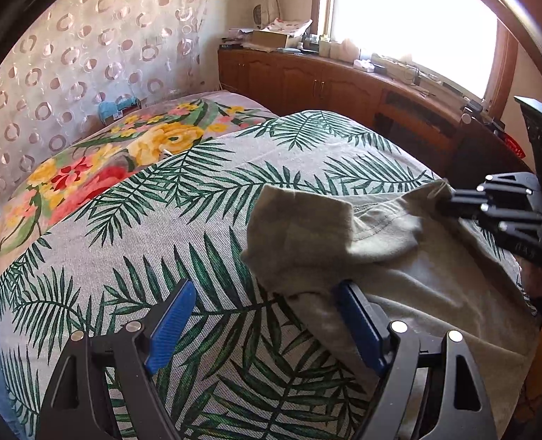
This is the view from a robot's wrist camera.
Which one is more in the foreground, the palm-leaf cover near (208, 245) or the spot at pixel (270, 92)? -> That's the palm-leaf cover near (208, 245).
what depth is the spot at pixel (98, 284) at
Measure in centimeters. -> Looks like 10.4 cm.
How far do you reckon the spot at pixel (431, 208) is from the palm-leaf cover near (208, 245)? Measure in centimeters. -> It's about 19.2 cm.
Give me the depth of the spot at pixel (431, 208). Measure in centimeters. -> It's about 16.2 cm away.
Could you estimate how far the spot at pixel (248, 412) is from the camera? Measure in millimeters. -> The depth is 72 mm.
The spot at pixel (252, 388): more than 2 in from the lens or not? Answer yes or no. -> yes
